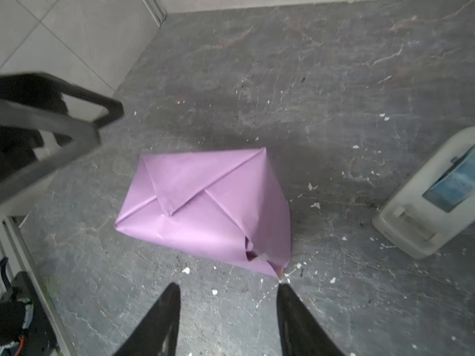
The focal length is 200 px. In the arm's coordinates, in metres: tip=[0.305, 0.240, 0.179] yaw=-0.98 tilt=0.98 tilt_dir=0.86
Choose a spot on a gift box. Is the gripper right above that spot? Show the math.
Gift box: at (204, 204)
Going straight down, the gripper lands at: (280, 286)
Error right in the picture ≈ -0.031 m
Error up in the picture ≈ 0.054 m
Picture right, in the arm's axes = (cos(yaw), sin(yaw)) = (cos(-0.98), sin(-0.98)) = (0.557, -0.830)
Picture up, in the arm's axes = (-sin(yaw), cos(yaw)) = (0.830, 0.557)
Move = error right * picture right + error up * picture up = -0.031 * (0.557, -0.830) + 0.054 * (0.830, 0.557) = (0.028, 0.056) m
Goal = tip + move = (0.305, 0.240) + (0.028, 0.056) = (0.333, 0.296) m
Distance to move = sqrt(0.028^2 + 0.056^2) = 0.063 m
Lined up (within 0.02 m)? 0.063 >= 0.02, so no
